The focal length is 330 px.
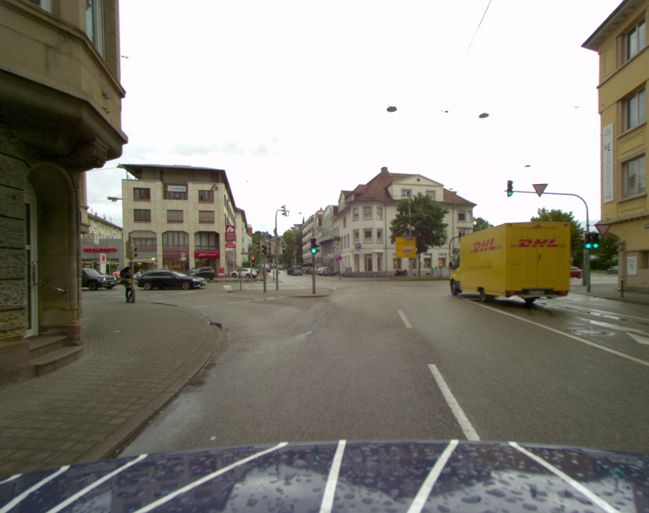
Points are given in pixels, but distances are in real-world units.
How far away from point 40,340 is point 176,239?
1871 inches

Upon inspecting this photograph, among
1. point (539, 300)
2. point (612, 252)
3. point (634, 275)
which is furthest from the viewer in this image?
point (612, 252)

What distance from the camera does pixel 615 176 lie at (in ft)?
54.1

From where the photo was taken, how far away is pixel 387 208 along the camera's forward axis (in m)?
48.9

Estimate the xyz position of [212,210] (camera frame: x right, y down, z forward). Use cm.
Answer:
(-1634, -673, 5064)

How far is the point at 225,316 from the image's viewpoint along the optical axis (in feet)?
38.2

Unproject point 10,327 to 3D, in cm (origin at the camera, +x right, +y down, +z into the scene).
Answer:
(-389, 89, 433)

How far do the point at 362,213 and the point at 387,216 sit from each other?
394 cm

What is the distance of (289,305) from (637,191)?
18.0 metres

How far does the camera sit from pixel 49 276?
567cm

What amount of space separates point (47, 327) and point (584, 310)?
13.8 meters

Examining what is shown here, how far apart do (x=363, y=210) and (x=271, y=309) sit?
36736 mm

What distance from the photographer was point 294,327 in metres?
9.03

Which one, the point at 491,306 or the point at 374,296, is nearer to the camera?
the point at 491,306

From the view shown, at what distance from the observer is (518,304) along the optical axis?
12157 millimetres

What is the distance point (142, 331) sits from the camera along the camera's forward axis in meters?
8.98

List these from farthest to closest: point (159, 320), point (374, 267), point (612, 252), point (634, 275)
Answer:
point (612, 252) → point (374, 267) → point (634, 275) → point (159, 320)

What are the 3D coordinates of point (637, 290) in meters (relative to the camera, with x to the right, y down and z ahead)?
(15.14, 1.62, 15.02)

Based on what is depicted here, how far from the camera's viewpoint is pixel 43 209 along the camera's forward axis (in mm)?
5692

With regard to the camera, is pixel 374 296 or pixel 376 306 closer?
pixel 376 306

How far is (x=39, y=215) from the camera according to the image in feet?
18.6

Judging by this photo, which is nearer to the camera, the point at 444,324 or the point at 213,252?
the point at 444,324

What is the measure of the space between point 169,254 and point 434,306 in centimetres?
4561
